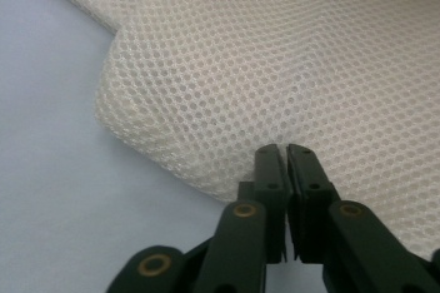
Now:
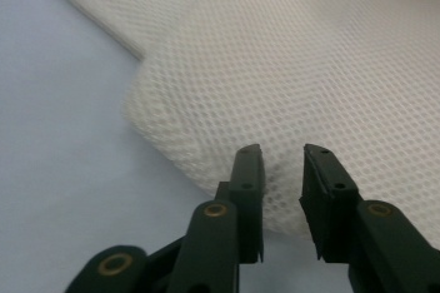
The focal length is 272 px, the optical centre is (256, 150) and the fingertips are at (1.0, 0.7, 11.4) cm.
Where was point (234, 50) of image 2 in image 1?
[209, 24]
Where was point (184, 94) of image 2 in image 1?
[159, 88]
